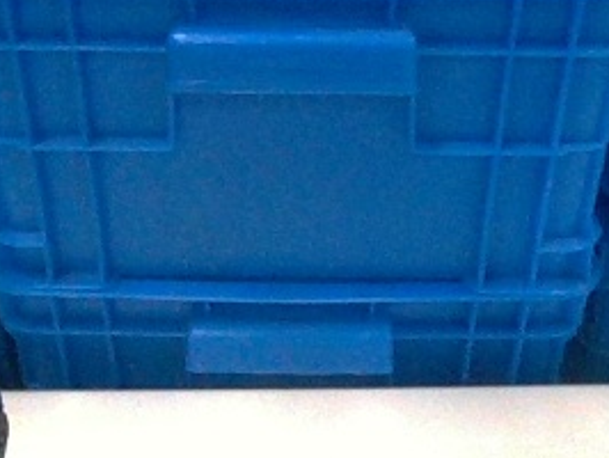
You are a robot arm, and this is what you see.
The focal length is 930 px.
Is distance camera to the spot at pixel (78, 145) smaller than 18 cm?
Nope
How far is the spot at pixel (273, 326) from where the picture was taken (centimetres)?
46 cm or so.
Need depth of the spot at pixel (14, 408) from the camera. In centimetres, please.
Maybe 45 cm.
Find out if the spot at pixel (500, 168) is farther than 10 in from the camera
Yep
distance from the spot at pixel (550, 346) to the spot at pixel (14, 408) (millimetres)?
roughly 271 mm
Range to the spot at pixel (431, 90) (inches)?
It's 16 in away.
